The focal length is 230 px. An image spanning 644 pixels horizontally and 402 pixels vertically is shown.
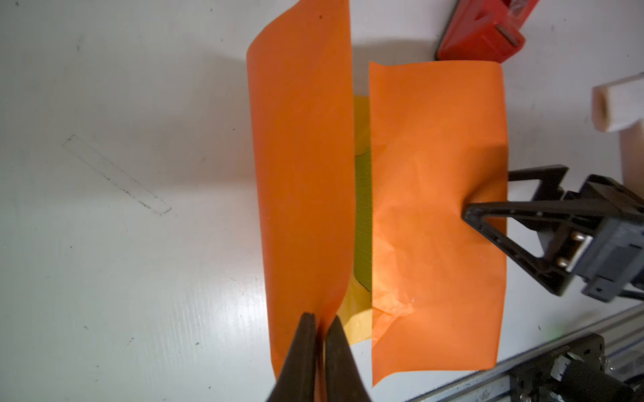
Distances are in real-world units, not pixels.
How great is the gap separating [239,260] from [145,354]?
0.111 metres

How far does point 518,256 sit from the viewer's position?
0.181 m

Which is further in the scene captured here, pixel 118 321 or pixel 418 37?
pixel 418 37

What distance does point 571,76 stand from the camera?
0.334m

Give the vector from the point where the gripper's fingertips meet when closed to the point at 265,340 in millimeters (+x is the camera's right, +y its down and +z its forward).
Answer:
(-57, 84, 136)

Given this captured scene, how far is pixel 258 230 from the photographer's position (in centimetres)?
22.4

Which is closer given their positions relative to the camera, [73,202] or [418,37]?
[73,202]

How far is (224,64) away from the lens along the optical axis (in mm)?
210

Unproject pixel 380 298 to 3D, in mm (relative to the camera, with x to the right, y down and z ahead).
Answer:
(48, 74, 182)

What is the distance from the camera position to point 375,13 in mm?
247

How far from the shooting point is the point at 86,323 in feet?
0.625

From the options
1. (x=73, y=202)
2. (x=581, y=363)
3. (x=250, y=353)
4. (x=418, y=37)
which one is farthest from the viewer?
(x=581, y=363)

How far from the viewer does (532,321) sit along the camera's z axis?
33.7cm

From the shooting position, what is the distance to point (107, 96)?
18.8 cm

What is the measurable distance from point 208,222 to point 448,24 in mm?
348

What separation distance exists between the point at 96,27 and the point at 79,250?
17.3 centimetres

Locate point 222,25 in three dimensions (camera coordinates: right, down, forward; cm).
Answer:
(-9.2, -15.3, 20.8)

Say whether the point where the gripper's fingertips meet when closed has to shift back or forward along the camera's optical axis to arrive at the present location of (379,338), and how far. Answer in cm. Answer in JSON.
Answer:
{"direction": "forward", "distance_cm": 9.7}

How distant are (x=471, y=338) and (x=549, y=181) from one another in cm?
17.3

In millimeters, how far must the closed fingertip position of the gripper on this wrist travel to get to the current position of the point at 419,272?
128

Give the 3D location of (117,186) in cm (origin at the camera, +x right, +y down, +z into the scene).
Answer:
(-17.5, -1.1, 19.2)

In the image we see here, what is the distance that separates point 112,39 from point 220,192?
14.5 centimetres

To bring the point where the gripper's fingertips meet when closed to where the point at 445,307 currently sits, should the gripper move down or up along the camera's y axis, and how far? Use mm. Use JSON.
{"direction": "down", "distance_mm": 37}

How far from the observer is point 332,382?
0.061 m

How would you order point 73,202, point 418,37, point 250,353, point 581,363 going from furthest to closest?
point 581,363
point 418,37
point 250,353
point 73,202

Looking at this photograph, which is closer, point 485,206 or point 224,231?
point 485,206
